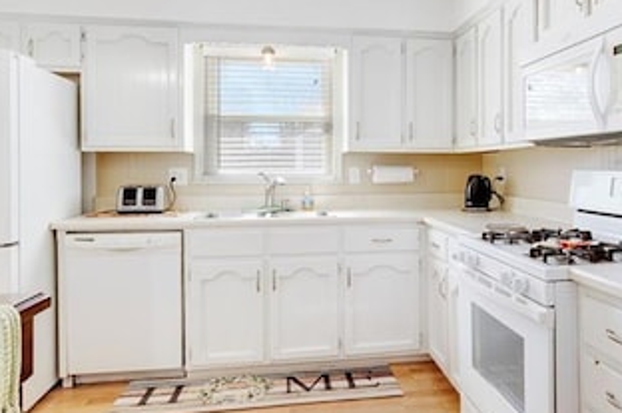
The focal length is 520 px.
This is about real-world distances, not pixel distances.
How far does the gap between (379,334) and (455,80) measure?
1791 mm

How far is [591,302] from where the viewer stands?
4.84 ft

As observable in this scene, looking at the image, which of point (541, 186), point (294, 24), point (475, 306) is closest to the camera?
point (475, 306)

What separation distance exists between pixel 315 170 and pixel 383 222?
842mm

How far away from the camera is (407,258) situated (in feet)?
10.7

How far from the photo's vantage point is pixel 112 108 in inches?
136

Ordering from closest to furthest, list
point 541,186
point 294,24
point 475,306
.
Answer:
point 475,306, point 541,186, point 294,24

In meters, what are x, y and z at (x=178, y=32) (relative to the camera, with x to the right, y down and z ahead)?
(-0.84, -1.13, 3.41)

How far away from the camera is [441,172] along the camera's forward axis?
12.5 feet

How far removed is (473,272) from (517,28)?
51.9 inches

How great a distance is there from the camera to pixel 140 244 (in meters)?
3.14

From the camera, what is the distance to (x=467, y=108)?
3300 millimetres

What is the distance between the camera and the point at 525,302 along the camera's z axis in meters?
1.65

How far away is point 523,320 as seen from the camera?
1687 mm

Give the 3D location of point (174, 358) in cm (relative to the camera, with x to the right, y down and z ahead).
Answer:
(-76, 86, 322)

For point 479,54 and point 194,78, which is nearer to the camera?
point 479,54

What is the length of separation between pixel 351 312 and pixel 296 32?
186cm

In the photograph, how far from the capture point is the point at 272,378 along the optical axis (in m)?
3.27

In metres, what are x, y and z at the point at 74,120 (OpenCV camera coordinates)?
(-1.47, -0.56, 3.47)

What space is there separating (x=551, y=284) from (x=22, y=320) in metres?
1.36

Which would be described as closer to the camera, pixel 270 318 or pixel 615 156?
pixel 615 156

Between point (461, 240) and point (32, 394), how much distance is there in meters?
2.35

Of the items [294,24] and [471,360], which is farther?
[294,24]
